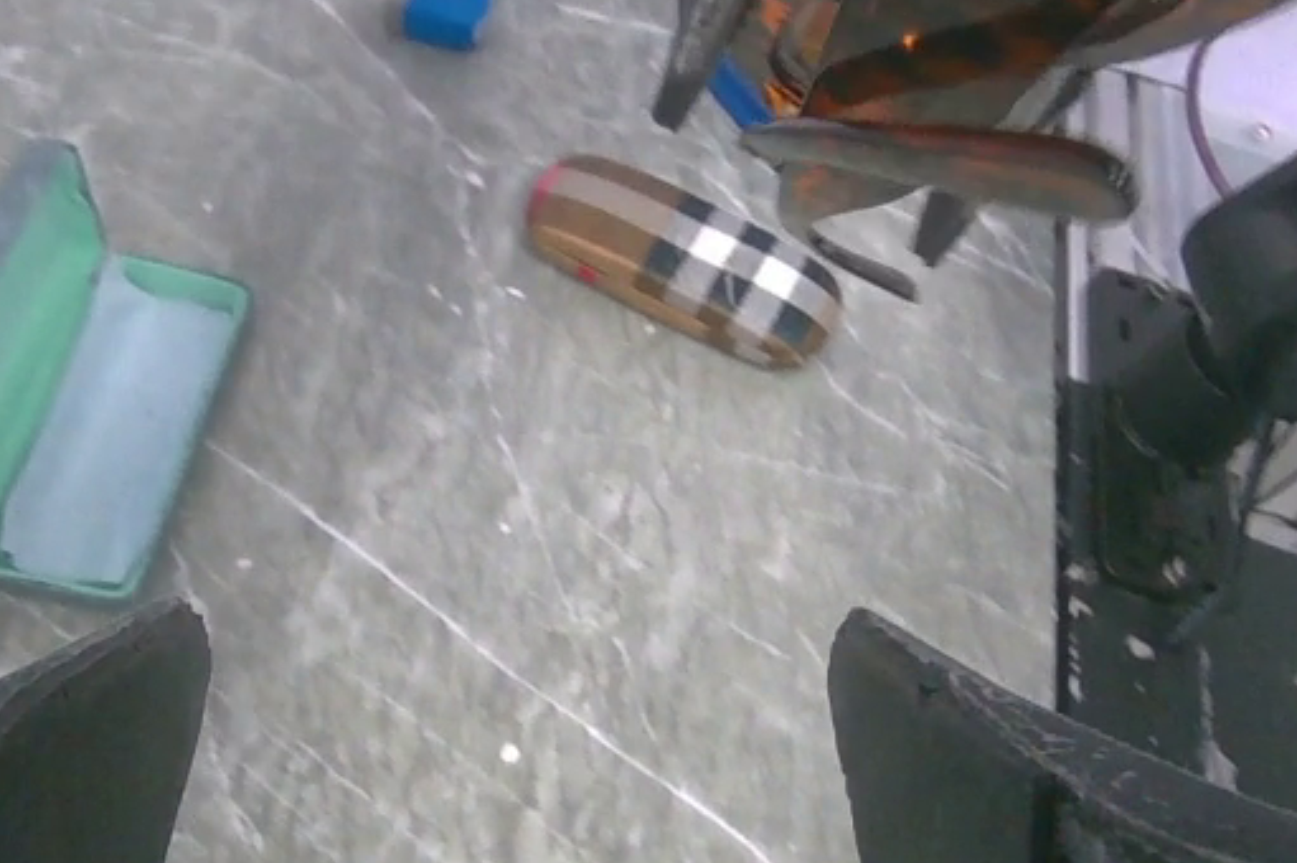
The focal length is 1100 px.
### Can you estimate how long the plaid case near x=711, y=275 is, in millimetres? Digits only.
156

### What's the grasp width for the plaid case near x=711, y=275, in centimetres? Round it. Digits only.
6

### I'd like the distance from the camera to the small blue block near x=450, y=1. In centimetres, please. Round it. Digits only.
60

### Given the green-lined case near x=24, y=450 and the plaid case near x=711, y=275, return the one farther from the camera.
plaid case

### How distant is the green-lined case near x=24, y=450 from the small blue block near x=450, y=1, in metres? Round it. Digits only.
0.34

